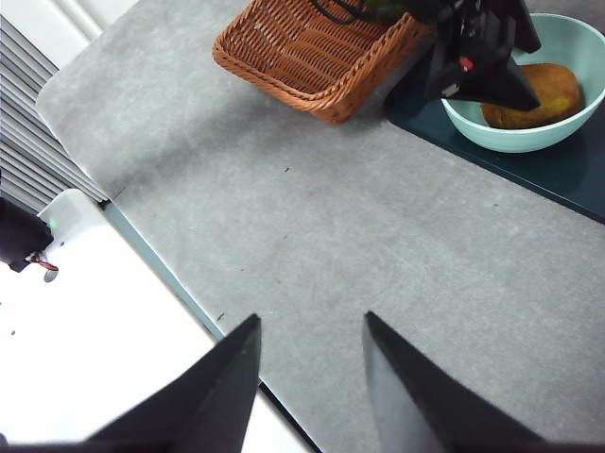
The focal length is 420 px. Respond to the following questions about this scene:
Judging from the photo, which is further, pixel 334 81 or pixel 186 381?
pixel 334 81

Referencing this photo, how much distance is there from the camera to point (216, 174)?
46.0 centimetres

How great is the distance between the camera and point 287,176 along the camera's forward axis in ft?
1.394

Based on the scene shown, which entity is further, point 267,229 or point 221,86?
point 221,86

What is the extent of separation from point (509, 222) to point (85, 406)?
15.30 inches

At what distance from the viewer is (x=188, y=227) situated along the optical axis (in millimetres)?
437

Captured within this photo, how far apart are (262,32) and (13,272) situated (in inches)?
15.61

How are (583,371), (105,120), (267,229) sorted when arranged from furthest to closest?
(105,120) > (267,229) > (583,371)

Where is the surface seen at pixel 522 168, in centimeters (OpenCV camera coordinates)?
(16.8, -4.5, 34.0)

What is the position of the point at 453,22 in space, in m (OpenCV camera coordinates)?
(0.095, -0.135, 0.284)

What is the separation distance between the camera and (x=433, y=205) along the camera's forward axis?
35.7 centimetres

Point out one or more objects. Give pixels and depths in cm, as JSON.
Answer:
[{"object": "desk", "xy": [331, 216], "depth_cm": 38.4}, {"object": "bowl", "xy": [529, 141], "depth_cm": 30.2}, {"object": "golden fruit", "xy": [556, 89], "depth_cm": 31.0}]

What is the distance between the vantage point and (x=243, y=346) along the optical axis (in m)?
0.099

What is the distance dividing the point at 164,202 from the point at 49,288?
15.1 cm

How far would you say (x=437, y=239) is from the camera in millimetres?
341

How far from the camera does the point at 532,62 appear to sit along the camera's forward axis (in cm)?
35.3

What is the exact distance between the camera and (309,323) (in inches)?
13.53

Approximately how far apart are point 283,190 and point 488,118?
19.3cm
